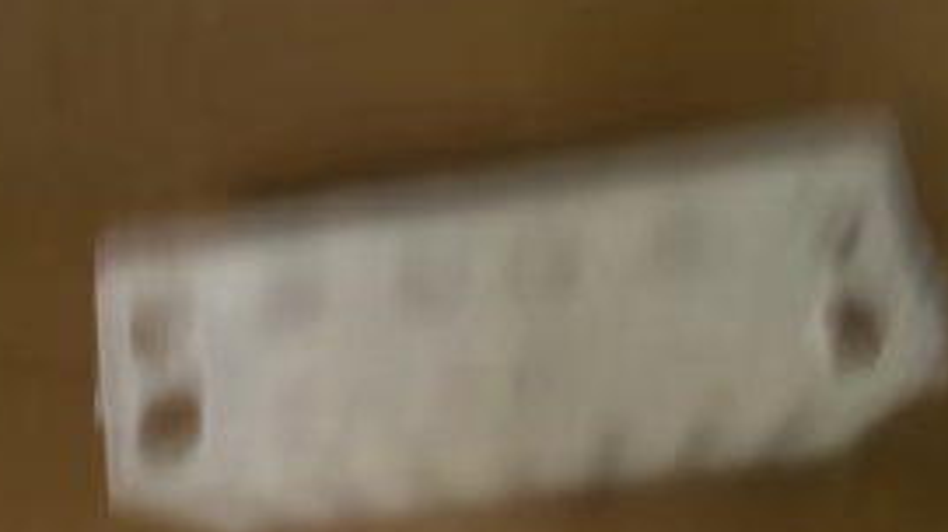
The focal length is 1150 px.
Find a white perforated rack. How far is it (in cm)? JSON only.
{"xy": [655, 309], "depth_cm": 35.5}
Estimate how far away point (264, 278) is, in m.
0.371
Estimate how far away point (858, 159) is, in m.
0.361
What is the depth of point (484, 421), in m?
0.351
